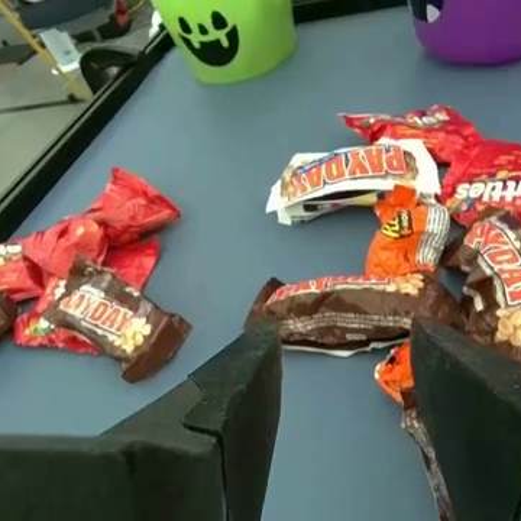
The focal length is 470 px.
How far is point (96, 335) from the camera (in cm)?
24.1
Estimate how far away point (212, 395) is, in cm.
6.9
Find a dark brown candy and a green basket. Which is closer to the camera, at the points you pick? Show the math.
Dark brown candy: at (102, 308), depth ≈ 24.9 cm
Green basket: at (233, 35), depth ≈ 41.0 cm
Compare the depths: 24.9 < 41.0
Answer: dark brown candy
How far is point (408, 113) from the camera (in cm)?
32.2
